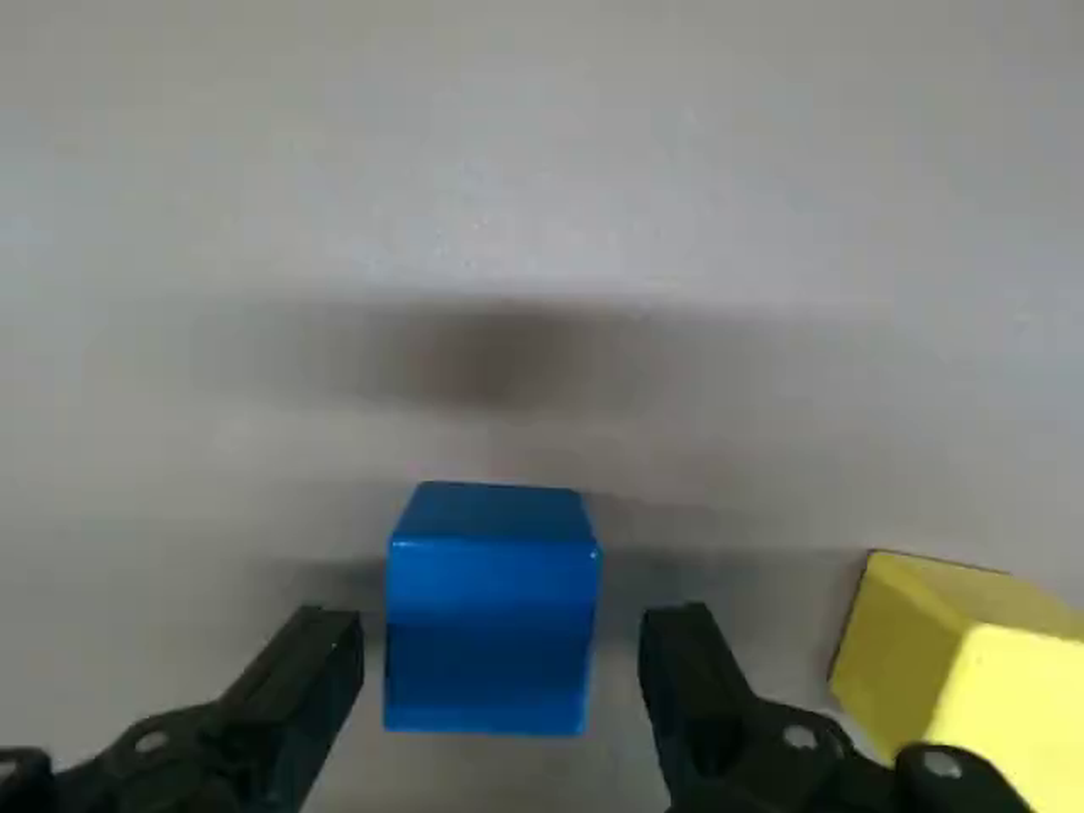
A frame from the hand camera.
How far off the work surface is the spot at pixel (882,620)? 16 millimeters
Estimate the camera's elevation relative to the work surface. 187 millimeters
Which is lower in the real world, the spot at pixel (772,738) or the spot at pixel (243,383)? the spot at pixel (243,383)
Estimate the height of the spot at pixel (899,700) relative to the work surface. 33 millimeters
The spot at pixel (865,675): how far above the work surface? 16 millimeters
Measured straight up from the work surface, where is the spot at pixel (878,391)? 0 millimeters
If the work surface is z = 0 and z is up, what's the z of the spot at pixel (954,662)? 46 millimeters
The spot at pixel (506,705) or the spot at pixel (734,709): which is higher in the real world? the spot at pixel (734,709)
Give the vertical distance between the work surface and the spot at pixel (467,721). 47 millimeters
